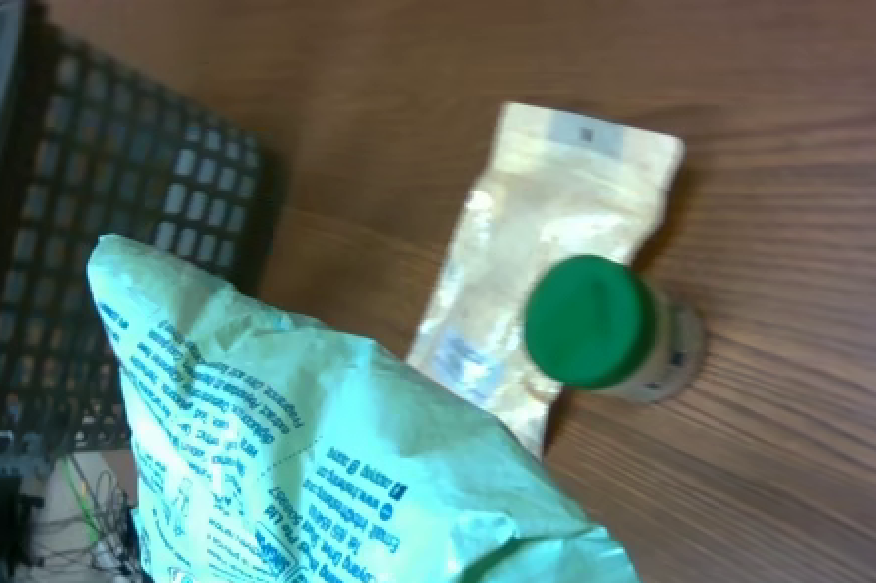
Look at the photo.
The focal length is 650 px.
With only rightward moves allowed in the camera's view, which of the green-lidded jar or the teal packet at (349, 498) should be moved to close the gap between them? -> the teal packet
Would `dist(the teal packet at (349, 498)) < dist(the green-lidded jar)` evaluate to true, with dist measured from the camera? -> yes
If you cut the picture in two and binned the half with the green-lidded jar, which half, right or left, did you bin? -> right
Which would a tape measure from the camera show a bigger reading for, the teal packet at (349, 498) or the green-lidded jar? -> the green-lidded jar
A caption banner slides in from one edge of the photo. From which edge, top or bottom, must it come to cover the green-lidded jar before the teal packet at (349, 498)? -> top
